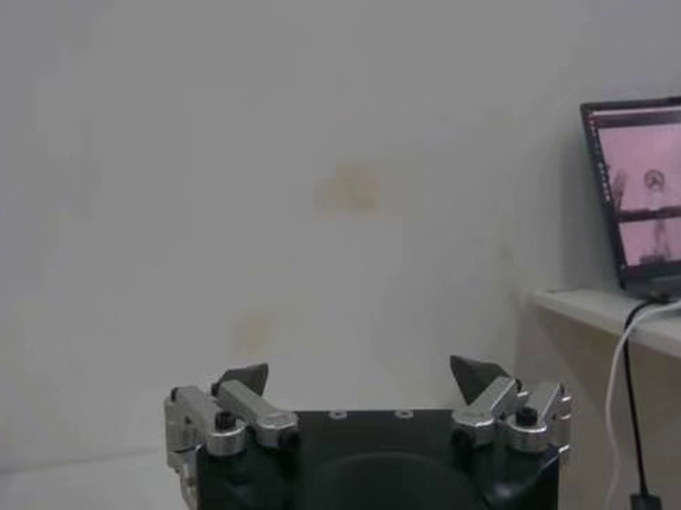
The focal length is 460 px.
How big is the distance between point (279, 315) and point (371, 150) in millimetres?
249

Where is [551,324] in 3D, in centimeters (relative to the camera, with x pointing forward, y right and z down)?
(67.0, 31.1, 10.3)

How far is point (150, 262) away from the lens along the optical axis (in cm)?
57.0

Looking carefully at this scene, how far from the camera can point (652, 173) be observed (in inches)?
24.19

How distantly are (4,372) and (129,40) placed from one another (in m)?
0.43

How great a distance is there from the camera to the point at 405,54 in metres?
0.60

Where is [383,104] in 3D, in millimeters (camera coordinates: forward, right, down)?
(604, 57, -197)

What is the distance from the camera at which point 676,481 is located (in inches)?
24.82

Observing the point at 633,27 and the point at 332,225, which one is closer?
the point at 332,225

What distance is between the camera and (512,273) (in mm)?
656

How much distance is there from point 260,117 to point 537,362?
525mm

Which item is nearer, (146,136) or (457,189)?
(146,136)

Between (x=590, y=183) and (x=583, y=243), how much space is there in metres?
0.09

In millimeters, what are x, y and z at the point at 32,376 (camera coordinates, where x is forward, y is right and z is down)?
(557, -382, 150)

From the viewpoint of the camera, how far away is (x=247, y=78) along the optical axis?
0.57 m

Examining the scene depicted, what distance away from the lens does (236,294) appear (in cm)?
59.2

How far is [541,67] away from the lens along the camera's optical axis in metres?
0.64

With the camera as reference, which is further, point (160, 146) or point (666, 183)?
point (666, 183)

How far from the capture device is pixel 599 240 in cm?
67.6

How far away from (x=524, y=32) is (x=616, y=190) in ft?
0.82

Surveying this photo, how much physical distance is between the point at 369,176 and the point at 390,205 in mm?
48
